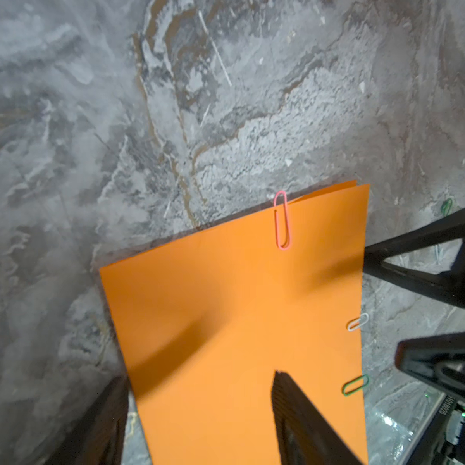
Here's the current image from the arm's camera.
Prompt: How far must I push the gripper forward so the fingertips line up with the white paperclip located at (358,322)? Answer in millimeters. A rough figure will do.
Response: 71 mm

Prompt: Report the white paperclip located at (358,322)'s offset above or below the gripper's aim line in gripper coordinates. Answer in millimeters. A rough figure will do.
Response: down: 40 mm

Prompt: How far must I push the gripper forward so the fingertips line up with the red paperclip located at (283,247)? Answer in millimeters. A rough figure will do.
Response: 51 mm

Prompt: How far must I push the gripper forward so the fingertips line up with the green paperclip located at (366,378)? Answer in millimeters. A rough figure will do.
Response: 70 mm

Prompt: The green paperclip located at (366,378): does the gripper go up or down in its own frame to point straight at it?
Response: down

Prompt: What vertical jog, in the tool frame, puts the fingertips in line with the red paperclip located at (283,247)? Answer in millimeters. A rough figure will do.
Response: up: 25 mm

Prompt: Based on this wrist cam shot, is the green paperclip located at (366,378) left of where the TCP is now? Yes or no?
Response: no

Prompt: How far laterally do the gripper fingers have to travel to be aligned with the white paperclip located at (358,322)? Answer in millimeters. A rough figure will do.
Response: right: 107 mm

